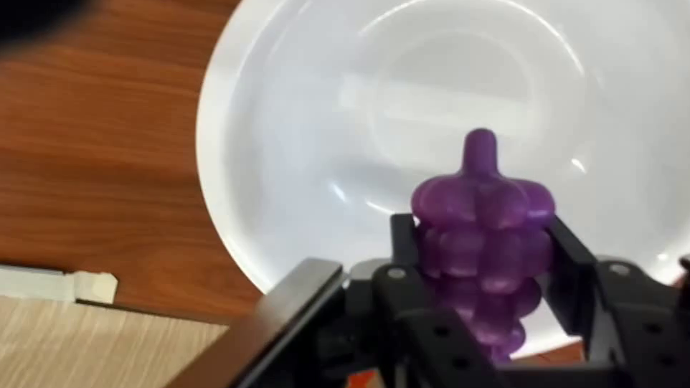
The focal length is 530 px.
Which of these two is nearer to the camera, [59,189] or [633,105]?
[633,105]

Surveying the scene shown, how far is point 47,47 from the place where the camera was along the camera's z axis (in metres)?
0.24

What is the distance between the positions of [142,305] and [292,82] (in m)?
0.18

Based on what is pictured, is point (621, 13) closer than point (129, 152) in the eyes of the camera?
Yes

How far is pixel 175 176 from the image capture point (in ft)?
0.91

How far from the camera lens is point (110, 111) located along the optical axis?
259 millimetres

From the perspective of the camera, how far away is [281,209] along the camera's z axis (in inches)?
9.29

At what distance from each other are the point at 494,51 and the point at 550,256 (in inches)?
4.59

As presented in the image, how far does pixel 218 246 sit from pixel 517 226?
0.641 feet

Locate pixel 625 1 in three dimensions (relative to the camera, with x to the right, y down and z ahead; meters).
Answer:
(0.103, -0.071, 0.184)

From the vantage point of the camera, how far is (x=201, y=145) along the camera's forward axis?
0.657ft

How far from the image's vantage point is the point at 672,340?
0.09m

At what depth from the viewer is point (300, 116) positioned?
0.778ft

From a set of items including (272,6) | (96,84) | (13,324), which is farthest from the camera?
(13,324)

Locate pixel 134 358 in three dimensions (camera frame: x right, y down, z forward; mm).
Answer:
(-119, 94, 312)

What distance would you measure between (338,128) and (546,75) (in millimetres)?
98

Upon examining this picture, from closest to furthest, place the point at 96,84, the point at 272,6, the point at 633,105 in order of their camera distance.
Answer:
the point at 272,6
the point at 633,105
the point at 96,84

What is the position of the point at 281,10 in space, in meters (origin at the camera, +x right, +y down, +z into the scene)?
(-0.021, -0.062, 0.179)

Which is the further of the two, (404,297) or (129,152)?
(129,152)

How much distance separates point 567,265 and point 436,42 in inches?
5.08

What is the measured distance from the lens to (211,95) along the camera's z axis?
0.19m

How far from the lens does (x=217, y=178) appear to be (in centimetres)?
20.8

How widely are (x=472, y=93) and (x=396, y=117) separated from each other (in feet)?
0.12
